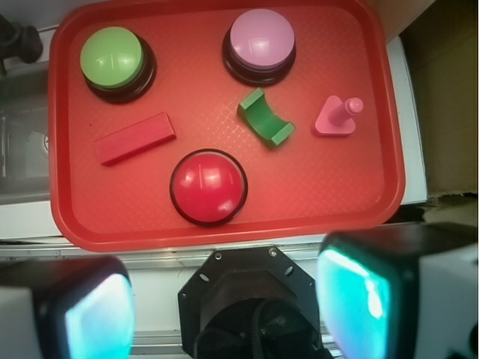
Q: To bring the red block at (x=135, y=137) into the middle of the view after focusing on the green arch block at (x=266, y=117), should I tell the operator to pan right or left?
A: left
Q: Sliding the green arch block at (x=266, y=117) straight sideways in the image until it meets the pale green-domed button at (x=114, y=60), which direction would it travel: left or right?
A: left
Q: The arm nudges the red block at (x=135, y=137) directly toward the pink-domed button at (x=260, y=44). In which image direction does the red block at (x=135, y=137) move, right or left?
A: right
Q: Using clock directions with 12 straight ahead, is the pale green-domed button at (x=114, y=60) nearer 9 o'clock or 3 o'clock for someone in front of the camera facing it?
A: 3 o'clock
Q: To push the pink bolt at (x=338, y=117) away from the red button at (x=209, y=185), should I put my hand on the left or right side of the pink bolt at (x=338, y=117), as seen from the camera?
A: left
Q: If this image were mirrored top-to-bottom, would the red button at (x=209, y=185) then be to the left or right of the pink bolt at (x=338, y=117)?
A: left
